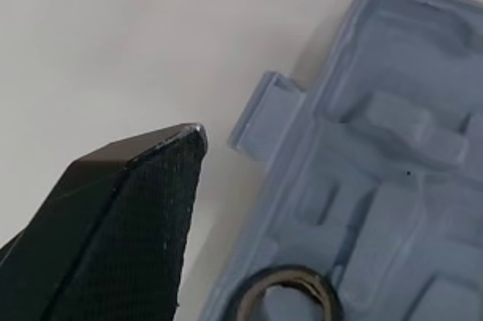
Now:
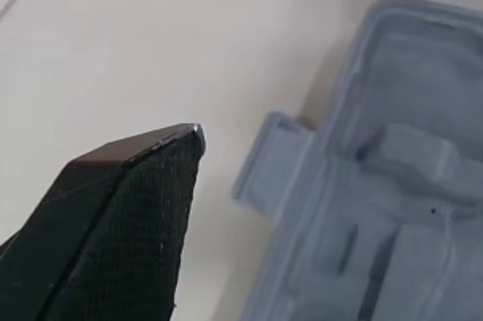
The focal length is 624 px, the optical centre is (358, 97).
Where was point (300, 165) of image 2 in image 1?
[290, 122]
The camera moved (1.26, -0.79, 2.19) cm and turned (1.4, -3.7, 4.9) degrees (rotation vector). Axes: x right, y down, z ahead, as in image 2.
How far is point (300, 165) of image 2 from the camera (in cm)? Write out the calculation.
In image 1: (290, 122)
Lens distortion: small
Without the rotation = (290, 122) rotated by (-1.4, 3.7, -4.9) degrees = (333, 141)
Disparity in x = 333 - 300 = 33 px
Pixels from centre = 333 - 358 = -25 px
Depth = (focal length · move right - pixels from centre · move ahead) / disparity = (624 · 1.26 - (-25) · 2.19) / 33 = (786.24 - (-54.75)) / 33 = 840.99 / 33 = 25.5 cm
